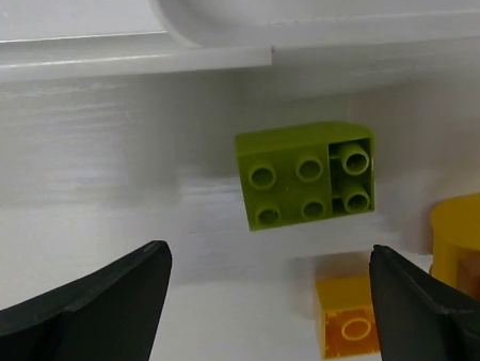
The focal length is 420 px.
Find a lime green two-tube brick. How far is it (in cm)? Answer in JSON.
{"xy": [304, 174], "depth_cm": 14.3}
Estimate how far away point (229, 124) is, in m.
0.15
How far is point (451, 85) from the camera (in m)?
0.15
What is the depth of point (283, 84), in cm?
14.7
